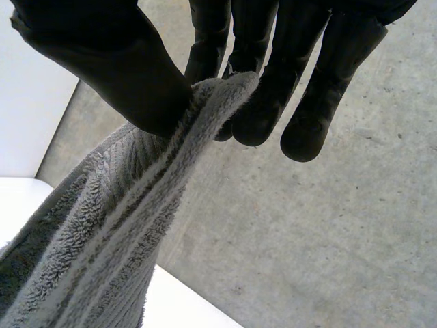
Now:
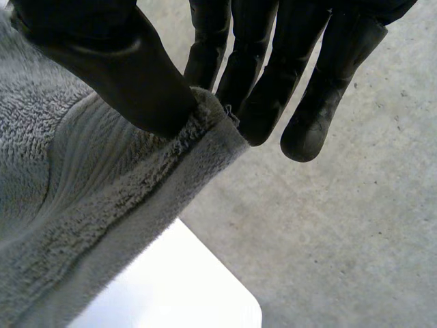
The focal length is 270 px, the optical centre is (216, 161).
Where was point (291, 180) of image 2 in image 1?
[370, 254]
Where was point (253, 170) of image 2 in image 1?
[322, 254]
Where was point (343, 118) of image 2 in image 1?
[402, 171]
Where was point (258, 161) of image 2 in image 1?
[324, 242]
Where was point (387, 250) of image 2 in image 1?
out of view
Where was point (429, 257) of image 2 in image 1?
out of view
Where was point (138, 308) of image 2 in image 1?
out of view
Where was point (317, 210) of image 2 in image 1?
[418, 285]
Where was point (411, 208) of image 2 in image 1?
out of view
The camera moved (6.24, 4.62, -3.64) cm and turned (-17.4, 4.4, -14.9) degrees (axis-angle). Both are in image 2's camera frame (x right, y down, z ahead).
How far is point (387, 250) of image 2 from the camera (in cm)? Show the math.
Same point in image 1: out of view, so can't triangulate
Estimated depth ≈ 68.1 cm
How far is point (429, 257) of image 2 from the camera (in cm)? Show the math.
Same point in image 1: out of view, so can't triangulate
Estimated depth ≈ 65.9 cm
